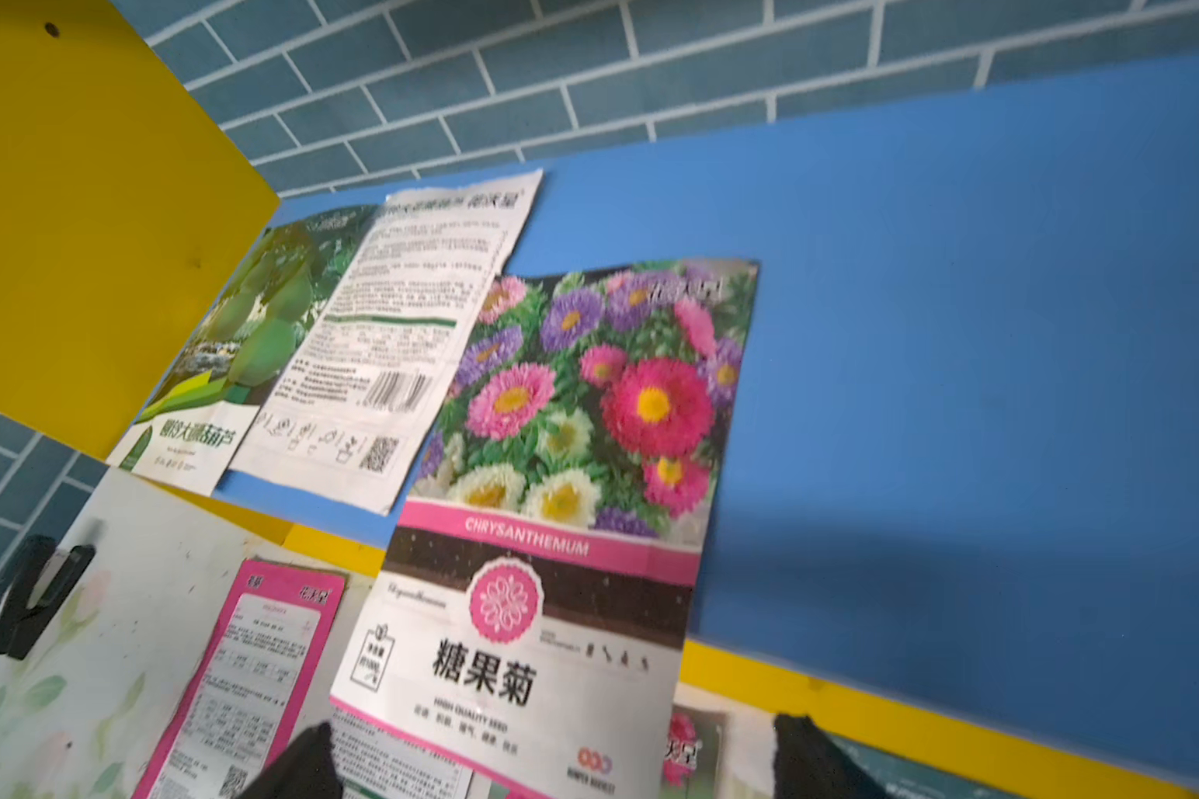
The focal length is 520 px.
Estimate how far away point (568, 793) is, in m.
0.134
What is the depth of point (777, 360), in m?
0.171
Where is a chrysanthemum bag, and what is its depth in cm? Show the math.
Location: (561, 486)
Endpoints: (490, 774), (586, 273)
Apparent size = √((586 − 490)² + (774 − 273)²) = 510 px
True size ≈ 17.2 cm
Depth = focal length × true size / apparent size = 520 × 17.2 / 510 = 17.5 cm
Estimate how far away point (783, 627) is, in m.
0.136
